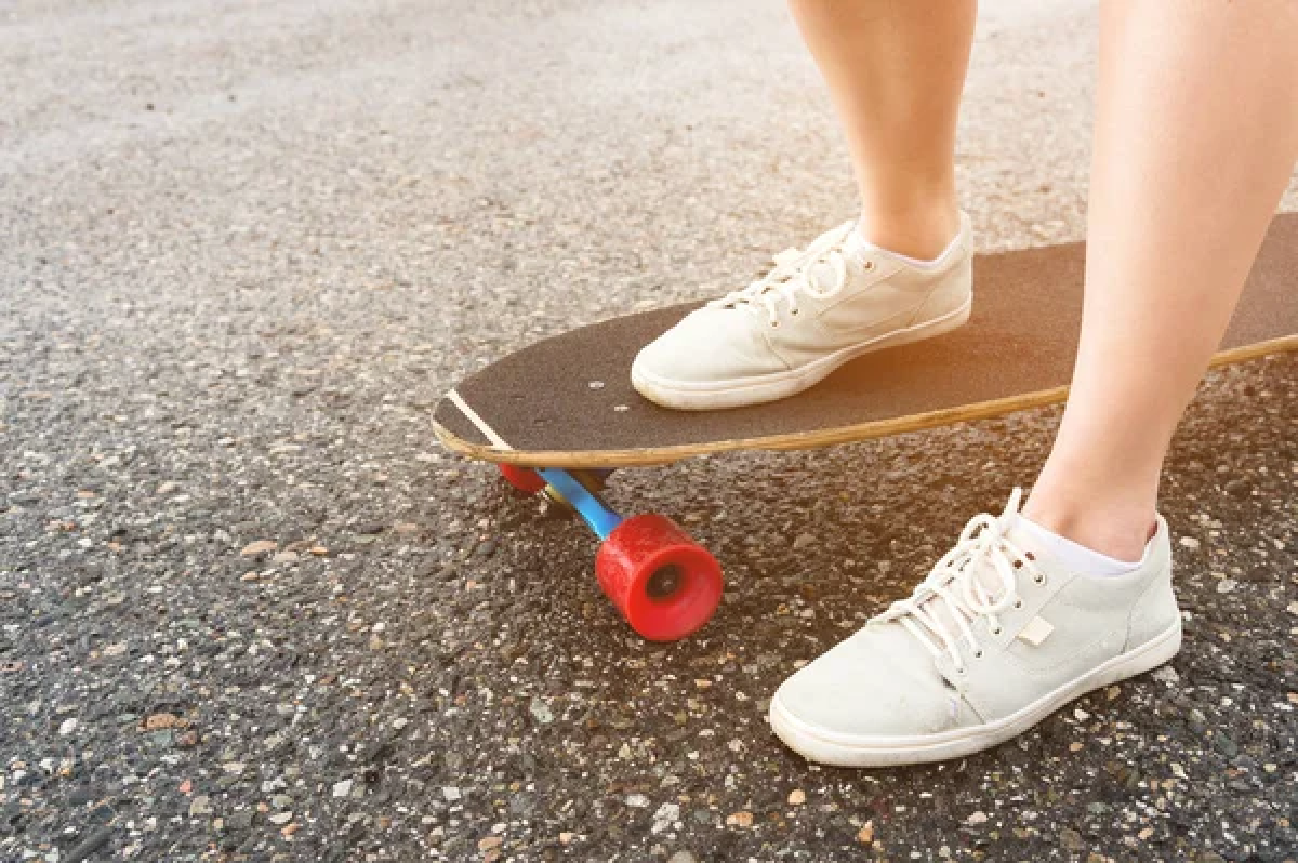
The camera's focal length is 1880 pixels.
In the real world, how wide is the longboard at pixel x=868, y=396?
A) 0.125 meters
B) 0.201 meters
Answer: B) 0.201 meters
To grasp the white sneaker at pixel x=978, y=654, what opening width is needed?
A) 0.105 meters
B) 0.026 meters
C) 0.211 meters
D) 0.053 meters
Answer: A) 0.105 meters
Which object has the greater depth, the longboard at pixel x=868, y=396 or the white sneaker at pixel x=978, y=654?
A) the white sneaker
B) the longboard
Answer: B) the longboard
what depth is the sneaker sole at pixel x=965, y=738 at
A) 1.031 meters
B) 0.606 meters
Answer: A) 1.031 meters
